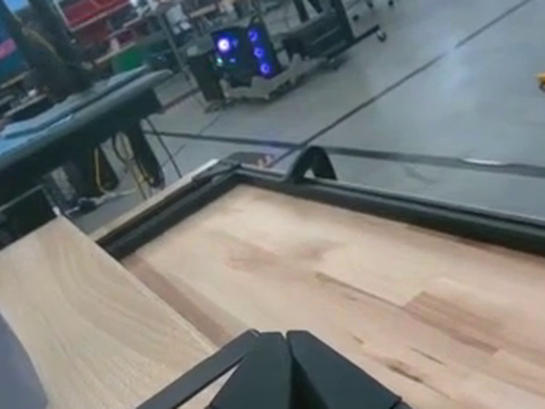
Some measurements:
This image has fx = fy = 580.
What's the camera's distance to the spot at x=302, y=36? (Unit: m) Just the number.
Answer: 4.82
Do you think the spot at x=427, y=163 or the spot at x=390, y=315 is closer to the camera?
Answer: spot at x=390, y=315
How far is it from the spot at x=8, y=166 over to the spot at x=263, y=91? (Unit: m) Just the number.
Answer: 3.91
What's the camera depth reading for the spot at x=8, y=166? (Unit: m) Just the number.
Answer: 1.05
